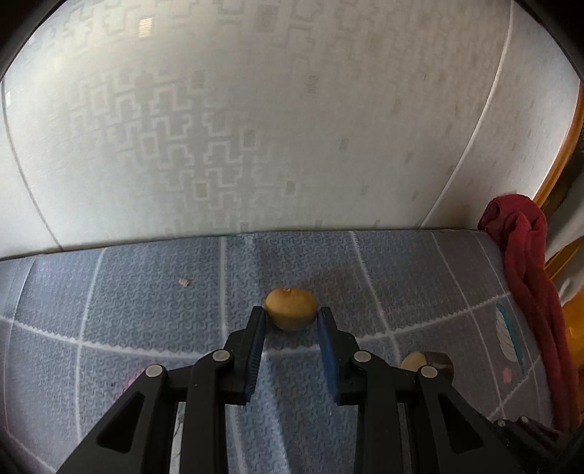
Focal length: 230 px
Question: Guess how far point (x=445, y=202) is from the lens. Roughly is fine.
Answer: 17 cm.

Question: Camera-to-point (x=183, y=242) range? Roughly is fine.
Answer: Close to 16 cm.

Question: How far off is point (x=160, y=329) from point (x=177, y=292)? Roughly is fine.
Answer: Looks like 3 cm.

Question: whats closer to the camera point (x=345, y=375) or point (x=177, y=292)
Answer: Point (x=345, y=375), by the look of it.

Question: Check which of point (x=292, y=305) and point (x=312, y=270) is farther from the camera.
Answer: point (x=312, y=270)

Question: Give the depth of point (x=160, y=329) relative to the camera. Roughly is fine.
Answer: The camera is 12 cm from point (x=160, y=329).

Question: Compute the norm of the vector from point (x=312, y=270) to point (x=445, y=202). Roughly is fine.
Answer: Best guess: 14 cm.

